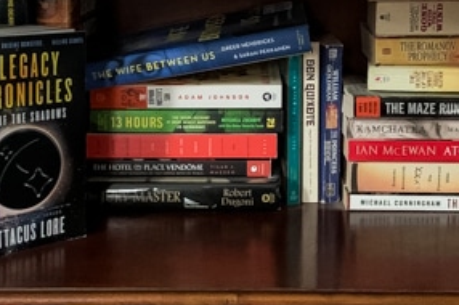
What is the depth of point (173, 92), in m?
1.19
